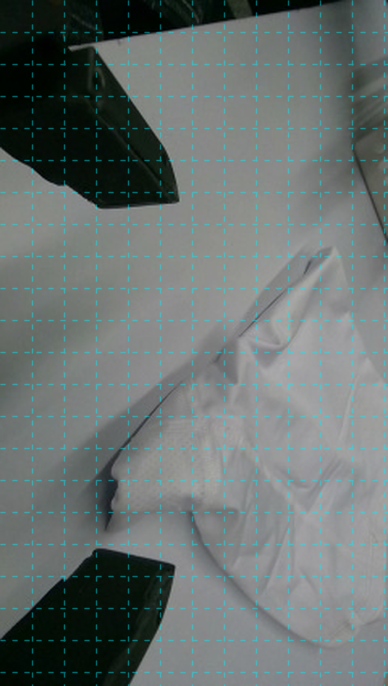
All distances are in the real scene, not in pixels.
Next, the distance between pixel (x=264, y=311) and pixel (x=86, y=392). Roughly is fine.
13 centimeters
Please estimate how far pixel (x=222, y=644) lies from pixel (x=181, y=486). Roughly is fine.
11 centimeters
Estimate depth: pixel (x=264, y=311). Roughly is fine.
23 centimeters
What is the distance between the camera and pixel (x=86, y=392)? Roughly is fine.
15 centimeters
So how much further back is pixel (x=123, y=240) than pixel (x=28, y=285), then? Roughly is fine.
3 centimeters
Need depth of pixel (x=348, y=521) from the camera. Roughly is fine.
27 centimeters
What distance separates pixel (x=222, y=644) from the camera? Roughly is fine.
19 centimeters
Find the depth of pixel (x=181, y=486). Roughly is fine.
15 centimeters
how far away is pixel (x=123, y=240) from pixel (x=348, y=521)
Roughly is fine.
26 centimeters
